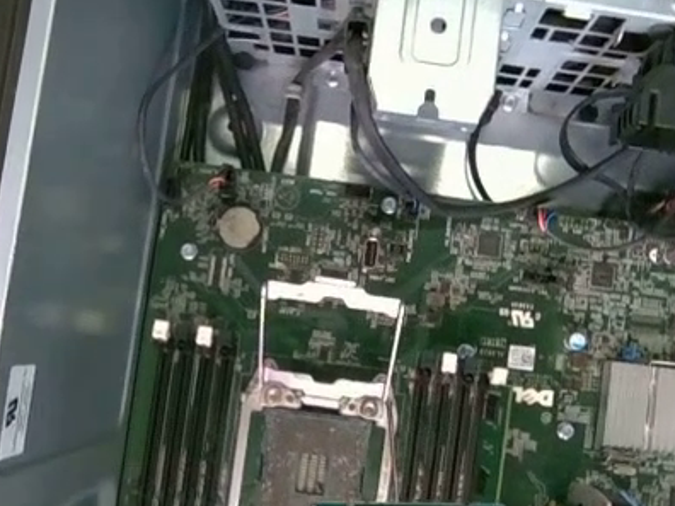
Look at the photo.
1. quick check: the cpu cover at (336, 297) or point (79, 450) closer to cam?
Point (79, 450), by the look of it.
2. Give me the depth of point (345, 457). Measure in inches.
Around 12.5 inches.
3. Point (440, 31) further away than point (566, 261)? Answer yes or no.
no
4. How far are the cpu cover at (336, 297) and point (345, 457) from each other? Measure in inches.
3.0 inches or so.
5. what is distance between point (440, 31) and point (507, 207)
Measure in inches.
They're about 3.8 inches apart.
6. Please tell me the depth of point (507, 207) as seen from the camera. Measure in inches.
Roughly 12.9 inches.
7. What depth does the camera see point (115, 452) at? Measure in inches.
12.3 inches from the camera.
8. Can you tell if point (254, 188) is more than 6.2 inches away from the camera? Answer yes or no.
yes
